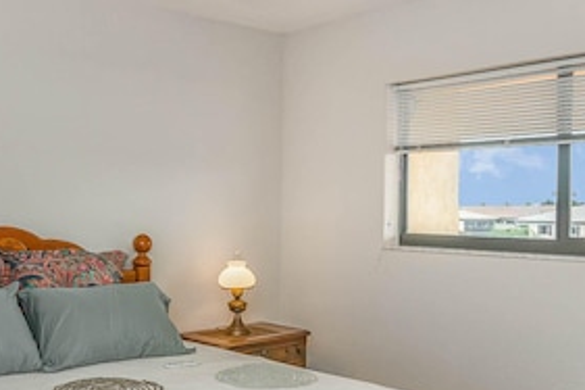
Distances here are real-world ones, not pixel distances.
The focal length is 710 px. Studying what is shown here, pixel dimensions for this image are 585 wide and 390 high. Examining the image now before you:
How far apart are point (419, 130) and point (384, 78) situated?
34 centimetres

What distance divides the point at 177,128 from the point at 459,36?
1.53 m

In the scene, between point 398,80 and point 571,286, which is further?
point 398,80

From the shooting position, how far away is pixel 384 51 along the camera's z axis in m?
3.93

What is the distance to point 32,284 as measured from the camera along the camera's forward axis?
2.98 m

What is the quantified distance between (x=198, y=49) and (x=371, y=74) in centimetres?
97

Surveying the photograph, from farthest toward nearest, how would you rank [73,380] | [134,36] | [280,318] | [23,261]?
[280,318] > [134,36] > [23,261] > [73,380]

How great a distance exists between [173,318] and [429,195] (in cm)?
154

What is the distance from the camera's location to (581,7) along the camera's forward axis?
3206mm

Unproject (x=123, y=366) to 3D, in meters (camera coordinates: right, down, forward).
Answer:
(-0.68, 0.69, 2.78)

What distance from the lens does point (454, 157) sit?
381 cm

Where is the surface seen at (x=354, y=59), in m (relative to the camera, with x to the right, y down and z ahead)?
(0.34, -0.75, 4.07)

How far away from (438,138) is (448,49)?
1.48ft

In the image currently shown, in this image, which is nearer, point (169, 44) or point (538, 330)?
point (538, 330)

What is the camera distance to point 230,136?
165 inches

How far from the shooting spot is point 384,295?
153 inches

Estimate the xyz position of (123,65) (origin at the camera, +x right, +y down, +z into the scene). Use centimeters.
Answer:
(-88, -67, 367)

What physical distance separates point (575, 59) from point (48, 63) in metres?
2.40

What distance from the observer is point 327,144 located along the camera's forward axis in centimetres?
422

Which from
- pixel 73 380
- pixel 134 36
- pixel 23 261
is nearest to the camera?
pixel 73 380

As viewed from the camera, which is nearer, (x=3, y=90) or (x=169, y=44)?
(x=3, y=90)

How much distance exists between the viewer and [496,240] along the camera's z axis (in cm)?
358

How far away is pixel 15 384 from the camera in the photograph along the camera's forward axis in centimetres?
244
